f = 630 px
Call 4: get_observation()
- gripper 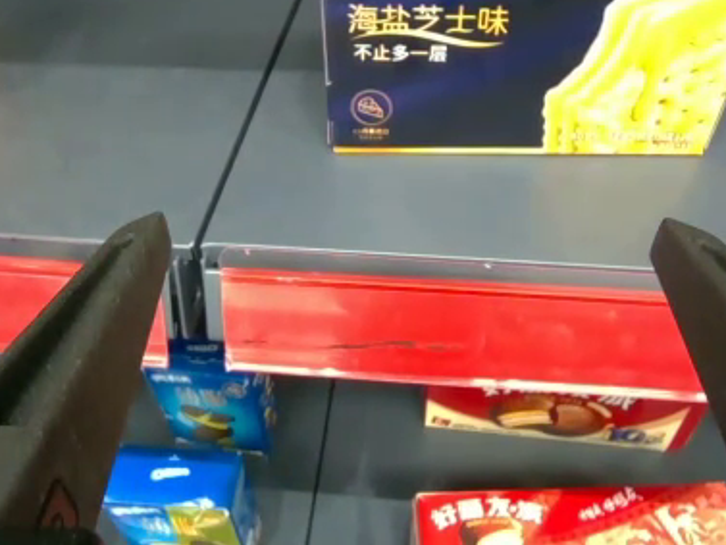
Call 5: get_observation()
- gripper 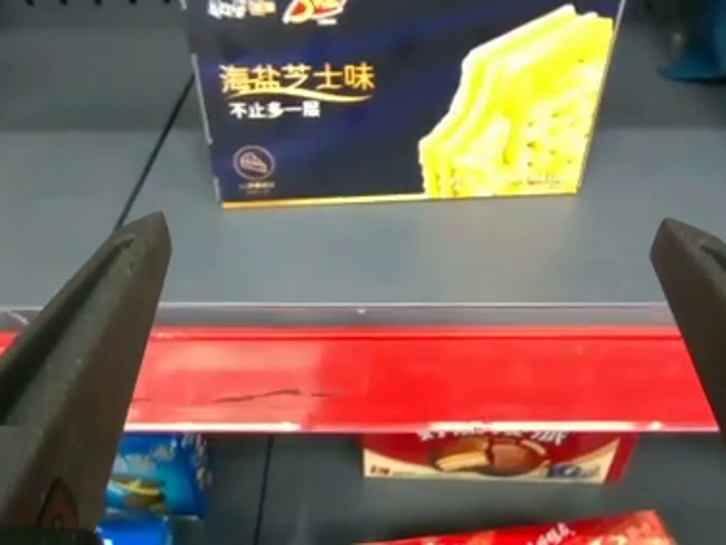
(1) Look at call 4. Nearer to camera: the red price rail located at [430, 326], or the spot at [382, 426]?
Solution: That would be the red price rail located at [430, 326].
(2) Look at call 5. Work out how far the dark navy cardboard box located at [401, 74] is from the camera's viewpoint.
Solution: I'd say 9.3 in.
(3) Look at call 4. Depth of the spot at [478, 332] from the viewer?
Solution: It's roughly 8.8 in from the lens.
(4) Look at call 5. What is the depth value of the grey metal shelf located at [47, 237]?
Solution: About 10.4 in.
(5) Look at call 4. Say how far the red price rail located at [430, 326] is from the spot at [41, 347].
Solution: approx 6.0 in
